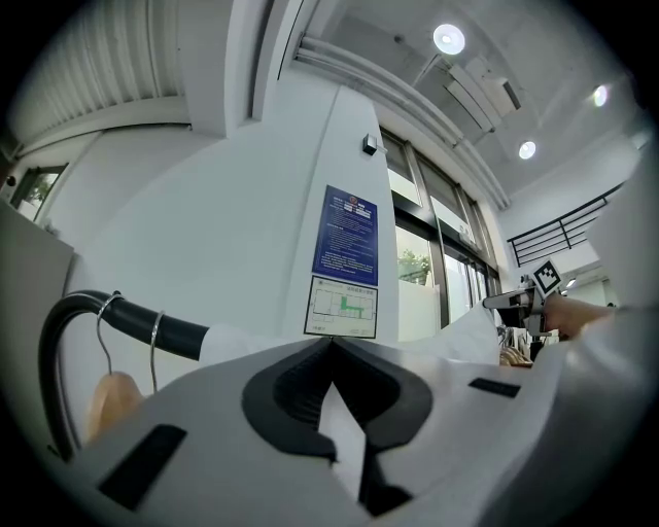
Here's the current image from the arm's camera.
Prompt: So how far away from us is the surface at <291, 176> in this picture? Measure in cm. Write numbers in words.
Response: Sixty-seven centimetres

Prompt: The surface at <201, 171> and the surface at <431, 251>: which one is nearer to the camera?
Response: The surface at <201, 171>

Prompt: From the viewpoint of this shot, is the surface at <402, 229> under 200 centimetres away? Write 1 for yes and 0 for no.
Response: 1

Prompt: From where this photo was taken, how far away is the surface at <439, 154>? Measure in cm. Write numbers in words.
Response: Two hundred thirty-nine centimetres

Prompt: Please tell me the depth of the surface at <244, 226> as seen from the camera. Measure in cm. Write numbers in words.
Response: Fifty-three centimetres

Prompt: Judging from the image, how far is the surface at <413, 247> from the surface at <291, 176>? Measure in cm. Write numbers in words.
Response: One hundred thirty-one centimetres

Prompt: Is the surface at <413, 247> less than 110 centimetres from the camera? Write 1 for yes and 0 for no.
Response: 0

